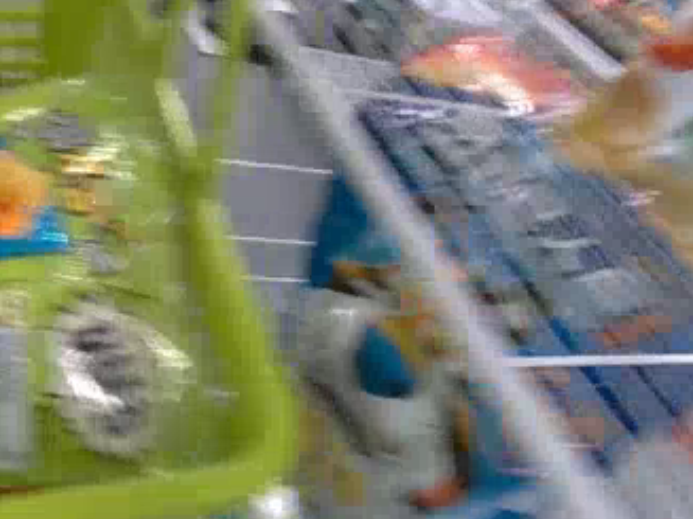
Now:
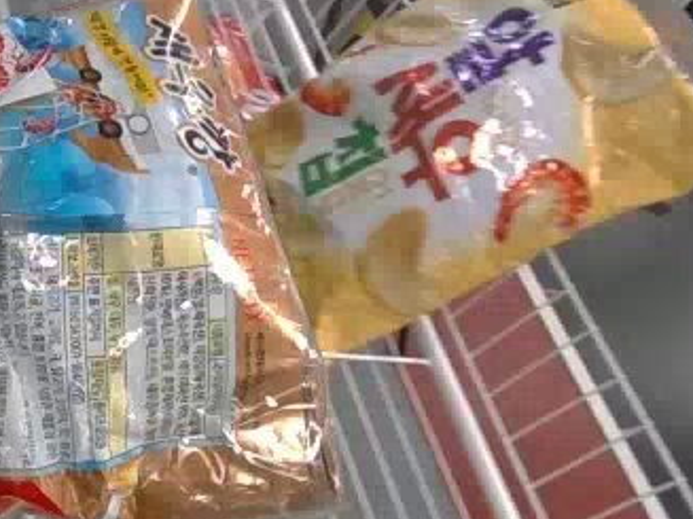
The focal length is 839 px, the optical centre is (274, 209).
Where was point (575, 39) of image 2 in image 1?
out of view
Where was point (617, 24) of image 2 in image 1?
out of view
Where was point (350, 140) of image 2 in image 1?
out of view
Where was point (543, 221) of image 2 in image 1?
out of view
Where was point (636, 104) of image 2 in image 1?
out of view
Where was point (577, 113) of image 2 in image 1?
out of view
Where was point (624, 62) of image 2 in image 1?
out of view
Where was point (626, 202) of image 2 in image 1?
out of view
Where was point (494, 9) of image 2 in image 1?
out of view
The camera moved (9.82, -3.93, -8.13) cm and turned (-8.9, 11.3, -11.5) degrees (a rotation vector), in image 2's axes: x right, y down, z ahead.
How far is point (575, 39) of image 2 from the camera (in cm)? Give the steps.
Match in image 1: out of view, so can't triangulate
Depth ≈ 41.7 cm
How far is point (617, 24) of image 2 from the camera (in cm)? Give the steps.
Match in image 1: out of view, so can't triangulate
Depth ≈ 41.3 cm
